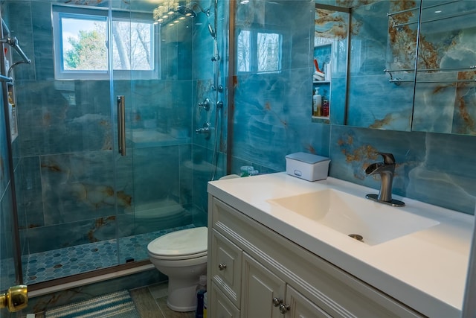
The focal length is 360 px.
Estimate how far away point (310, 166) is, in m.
1.660
